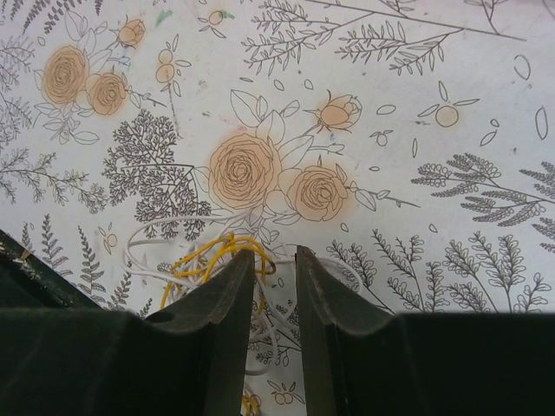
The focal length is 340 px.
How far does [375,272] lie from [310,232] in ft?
0.114

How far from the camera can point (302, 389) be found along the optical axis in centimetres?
15.8

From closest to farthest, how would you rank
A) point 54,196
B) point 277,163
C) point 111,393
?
1. point 111,393
2. point 277,163
3. point 54,196

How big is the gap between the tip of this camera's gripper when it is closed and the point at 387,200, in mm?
56

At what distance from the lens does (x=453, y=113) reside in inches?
5.71

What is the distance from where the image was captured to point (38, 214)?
22.0cm

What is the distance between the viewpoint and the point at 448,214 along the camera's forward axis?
0.143 m

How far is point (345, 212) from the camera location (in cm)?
15.7

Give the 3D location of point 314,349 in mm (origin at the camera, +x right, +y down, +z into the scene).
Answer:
(9, 33, 82)

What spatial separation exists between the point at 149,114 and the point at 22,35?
13.2cm

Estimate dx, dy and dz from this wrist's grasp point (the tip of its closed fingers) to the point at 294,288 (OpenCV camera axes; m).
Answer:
(0.009, 0.017, 0.013)

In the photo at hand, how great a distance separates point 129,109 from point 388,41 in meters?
0.147

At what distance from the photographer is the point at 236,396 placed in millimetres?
94

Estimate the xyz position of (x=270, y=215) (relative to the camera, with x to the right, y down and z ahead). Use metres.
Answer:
(-0.004, 0.002, 0.169)

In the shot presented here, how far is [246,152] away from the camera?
0.175 meters

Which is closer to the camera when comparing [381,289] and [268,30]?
[381,289]

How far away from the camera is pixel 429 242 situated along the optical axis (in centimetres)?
14.5

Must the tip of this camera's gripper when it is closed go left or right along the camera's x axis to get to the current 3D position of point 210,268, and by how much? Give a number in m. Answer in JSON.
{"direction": "left", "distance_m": 0.033}

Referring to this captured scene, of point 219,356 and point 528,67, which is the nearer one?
point 219,356

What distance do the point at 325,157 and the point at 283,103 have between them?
0.036 metres

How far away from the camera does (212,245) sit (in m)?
0.177

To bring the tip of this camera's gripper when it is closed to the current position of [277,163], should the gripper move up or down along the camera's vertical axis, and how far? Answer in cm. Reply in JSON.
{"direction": "up", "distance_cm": 4.3}

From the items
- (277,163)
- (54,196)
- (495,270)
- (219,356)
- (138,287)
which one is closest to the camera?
(219,356)

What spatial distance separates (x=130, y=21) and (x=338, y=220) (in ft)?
0.577

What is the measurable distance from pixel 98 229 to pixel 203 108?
0.096m

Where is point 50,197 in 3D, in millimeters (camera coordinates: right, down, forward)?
(-146, -9, 217)

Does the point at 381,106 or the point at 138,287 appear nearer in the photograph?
the point at 381,106
